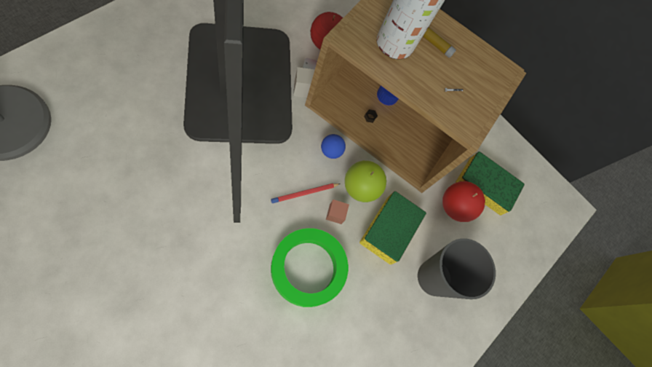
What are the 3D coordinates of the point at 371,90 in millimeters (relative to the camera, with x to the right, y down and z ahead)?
(80, -163, 740)

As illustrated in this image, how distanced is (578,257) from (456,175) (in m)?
1.021

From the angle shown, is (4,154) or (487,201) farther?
(487,201)

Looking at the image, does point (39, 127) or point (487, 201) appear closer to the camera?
point (39, 127)

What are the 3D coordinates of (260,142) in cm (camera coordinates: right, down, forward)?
(-10.4, -6.5, 67.1)

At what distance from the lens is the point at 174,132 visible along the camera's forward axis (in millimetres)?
656

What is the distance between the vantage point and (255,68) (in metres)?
0.710

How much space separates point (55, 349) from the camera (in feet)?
1.744

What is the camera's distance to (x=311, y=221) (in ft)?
2.133

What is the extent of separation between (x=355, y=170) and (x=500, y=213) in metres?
0.270

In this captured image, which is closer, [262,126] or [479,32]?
[262,126]

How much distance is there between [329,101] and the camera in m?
0.716

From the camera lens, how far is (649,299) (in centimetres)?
117.3

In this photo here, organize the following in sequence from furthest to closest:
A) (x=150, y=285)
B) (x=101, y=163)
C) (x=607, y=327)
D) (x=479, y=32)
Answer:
(x=607, y=327), (x=479, y=32), (x=101, y=163), (x=150, y=285)

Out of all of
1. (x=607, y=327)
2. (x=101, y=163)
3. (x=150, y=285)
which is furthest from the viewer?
(x=607, y=327)

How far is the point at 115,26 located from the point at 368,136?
1.498 feet

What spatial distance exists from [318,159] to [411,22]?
26.9 centimetres

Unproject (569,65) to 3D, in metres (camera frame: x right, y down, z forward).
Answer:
(0.504, -0.243, 0.874)

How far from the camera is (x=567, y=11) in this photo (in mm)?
810

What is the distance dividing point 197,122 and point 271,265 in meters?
0.252

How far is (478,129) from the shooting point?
55.1 centimetres

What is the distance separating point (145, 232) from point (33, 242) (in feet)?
0.466

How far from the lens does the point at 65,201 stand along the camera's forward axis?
592 millimetres
